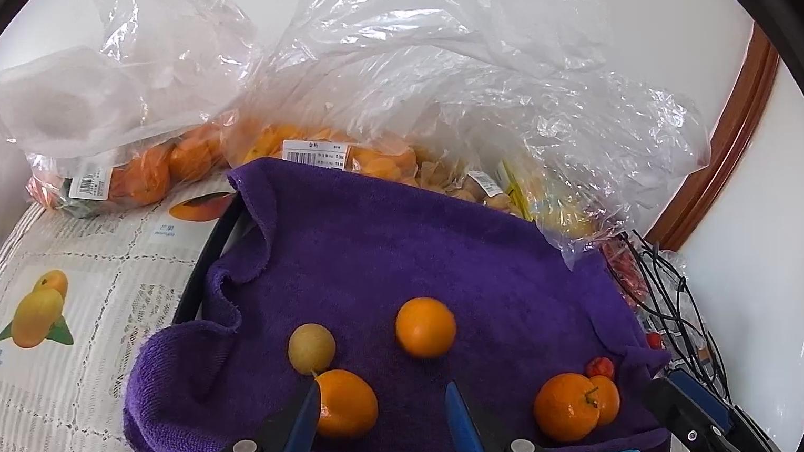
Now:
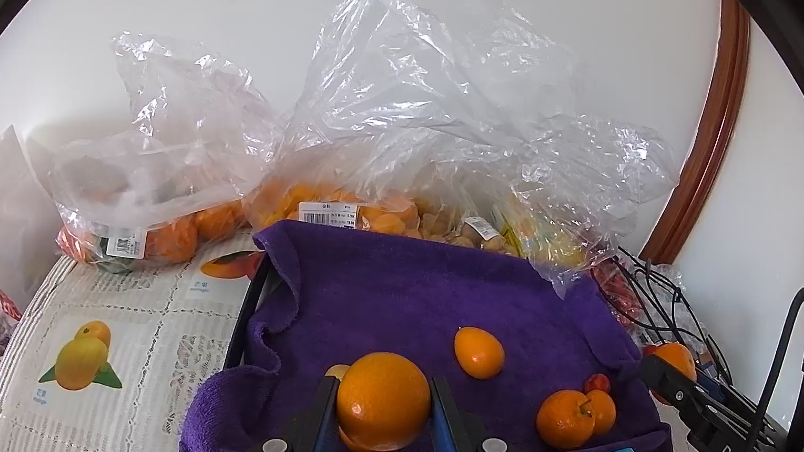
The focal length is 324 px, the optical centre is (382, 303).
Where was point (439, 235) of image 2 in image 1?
[438, 185]
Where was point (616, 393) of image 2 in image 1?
[620, 381]
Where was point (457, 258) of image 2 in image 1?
[456, 213]
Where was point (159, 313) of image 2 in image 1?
[118, 260]
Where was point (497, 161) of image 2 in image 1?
[511, 109]
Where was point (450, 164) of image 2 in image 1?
[457, 107]
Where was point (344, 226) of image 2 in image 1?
[331, 167]
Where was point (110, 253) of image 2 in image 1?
[73, 194]
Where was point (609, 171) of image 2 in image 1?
[641, 133]
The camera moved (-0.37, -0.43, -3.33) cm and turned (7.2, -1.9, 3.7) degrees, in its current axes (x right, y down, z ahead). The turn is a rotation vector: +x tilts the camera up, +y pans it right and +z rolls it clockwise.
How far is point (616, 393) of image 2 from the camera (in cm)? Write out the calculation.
In image 1: (620, 381)
Lens distortion: too large to triangulate
Estimated depth ≈ 23.3 cm
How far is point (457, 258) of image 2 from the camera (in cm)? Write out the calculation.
In image 1: (456, 213)
Lens distortion: small
Without the rotation = (456, 213) rotated by (-7.2, 1.9, -3.7) degrees = (461, 250)
Parallax in y = 250 − 258 = -8 px, too small to triangulate
Estimated depth ≈ 29.7 cm
